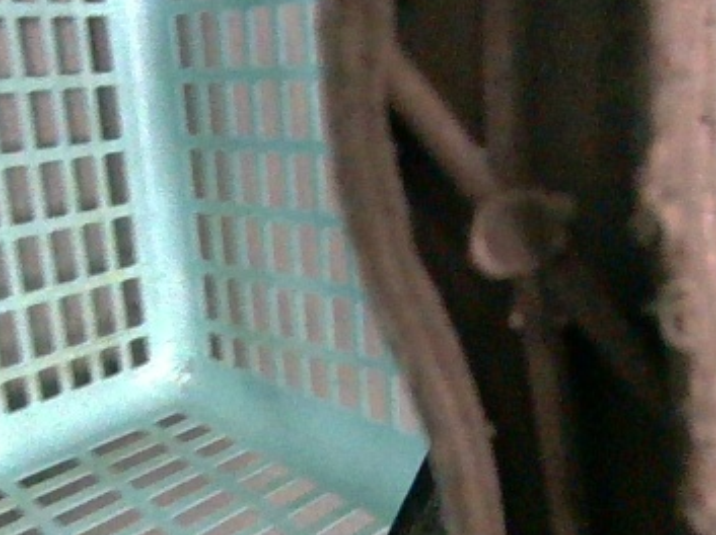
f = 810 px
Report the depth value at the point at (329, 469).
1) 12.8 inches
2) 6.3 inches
1) 12.8 inches
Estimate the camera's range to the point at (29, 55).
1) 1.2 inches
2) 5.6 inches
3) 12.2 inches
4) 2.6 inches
3) 12.2 inches
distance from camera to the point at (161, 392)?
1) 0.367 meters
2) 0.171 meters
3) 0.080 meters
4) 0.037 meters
1) 0.367 meters
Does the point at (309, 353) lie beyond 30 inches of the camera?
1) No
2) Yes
1) No
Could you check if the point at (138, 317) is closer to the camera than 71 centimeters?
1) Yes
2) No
1) Yes
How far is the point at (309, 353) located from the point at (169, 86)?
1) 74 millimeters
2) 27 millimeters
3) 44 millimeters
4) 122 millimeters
4) 122 millimeters
